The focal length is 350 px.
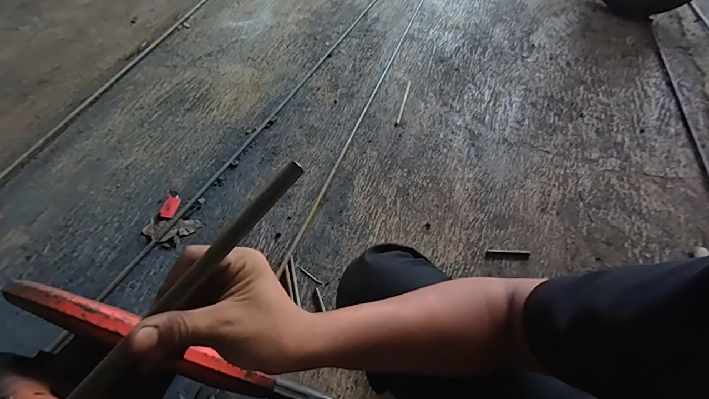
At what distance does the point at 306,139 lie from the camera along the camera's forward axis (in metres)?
1.128

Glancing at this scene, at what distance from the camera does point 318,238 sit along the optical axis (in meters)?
0.924

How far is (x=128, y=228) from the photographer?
94.2 cm

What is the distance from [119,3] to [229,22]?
53.6cm

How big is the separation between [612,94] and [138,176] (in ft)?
5.412

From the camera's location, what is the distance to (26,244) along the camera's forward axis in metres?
0.896

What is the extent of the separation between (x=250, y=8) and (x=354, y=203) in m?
1.158

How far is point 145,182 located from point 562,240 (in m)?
1.186

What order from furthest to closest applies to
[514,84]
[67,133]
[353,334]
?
[514,84] → [67,133] → [353,334]

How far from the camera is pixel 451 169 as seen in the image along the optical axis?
106.7 centimetres

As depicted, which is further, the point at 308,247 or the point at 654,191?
the point at 654,191

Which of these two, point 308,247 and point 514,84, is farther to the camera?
point 514,84

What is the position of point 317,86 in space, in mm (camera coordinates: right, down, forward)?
(-137, -411, 1275)

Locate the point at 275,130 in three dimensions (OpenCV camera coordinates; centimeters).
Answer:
(-25.9, -22.6, 114.9)

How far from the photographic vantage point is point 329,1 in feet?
5.282

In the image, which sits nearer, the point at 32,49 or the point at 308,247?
the point at 308,247

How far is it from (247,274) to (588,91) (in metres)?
1.480

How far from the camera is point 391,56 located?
1385 mm

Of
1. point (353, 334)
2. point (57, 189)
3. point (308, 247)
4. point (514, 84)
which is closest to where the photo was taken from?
point (353, 334)

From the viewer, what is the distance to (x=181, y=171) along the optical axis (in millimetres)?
1047

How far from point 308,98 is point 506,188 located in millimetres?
726

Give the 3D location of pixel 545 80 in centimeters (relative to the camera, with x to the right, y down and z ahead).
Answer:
(71.6, -44.7, 131.0)

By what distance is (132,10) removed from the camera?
1546mm
